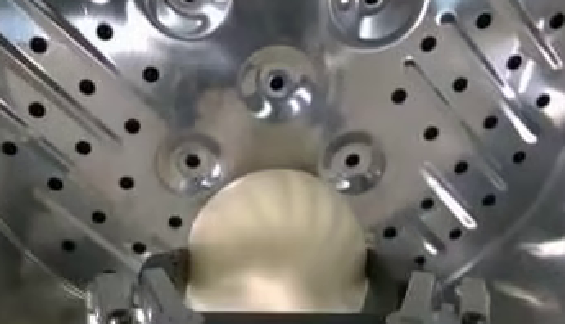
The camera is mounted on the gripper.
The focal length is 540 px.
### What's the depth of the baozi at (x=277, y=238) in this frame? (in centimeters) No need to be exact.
About 23 centimeters

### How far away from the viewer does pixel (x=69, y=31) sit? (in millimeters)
About 206 millimeters

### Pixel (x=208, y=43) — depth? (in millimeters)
About 215 millimeters

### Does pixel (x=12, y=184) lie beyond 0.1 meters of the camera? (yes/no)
Yes

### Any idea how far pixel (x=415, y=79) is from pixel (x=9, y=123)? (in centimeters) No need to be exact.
About 17 centimeters

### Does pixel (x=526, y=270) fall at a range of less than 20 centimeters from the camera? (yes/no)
No

